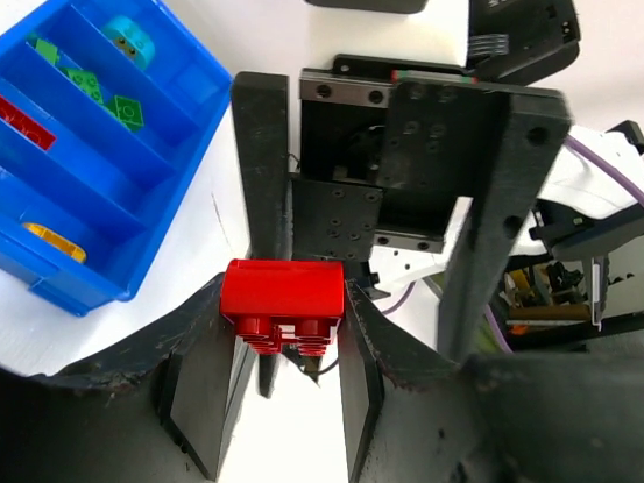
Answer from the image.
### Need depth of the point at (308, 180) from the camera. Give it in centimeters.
19.9 centimeters

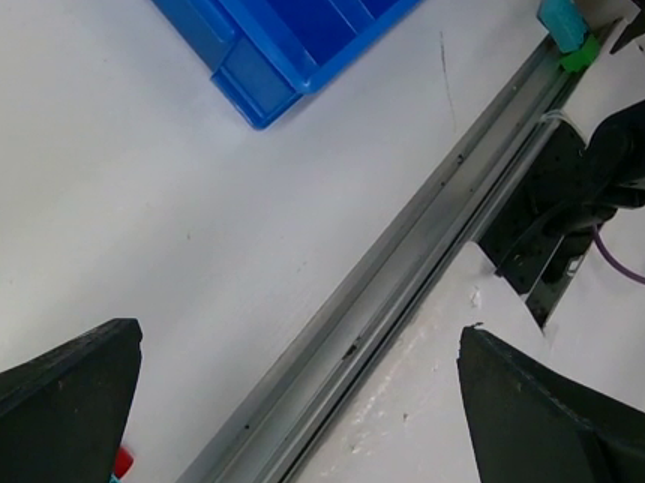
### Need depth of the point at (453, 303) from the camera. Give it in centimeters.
51.9 centimeters

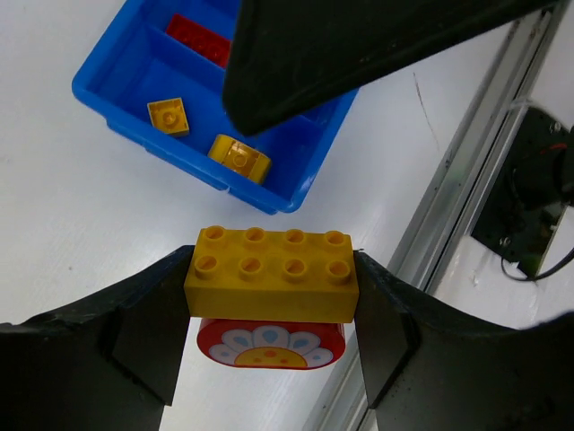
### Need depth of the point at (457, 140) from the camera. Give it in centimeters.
44.6 centimeters

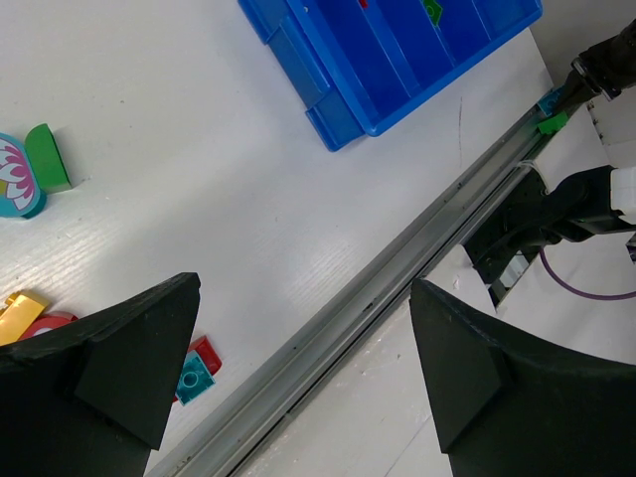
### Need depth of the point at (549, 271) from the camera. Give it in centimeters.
62.7 centimeters

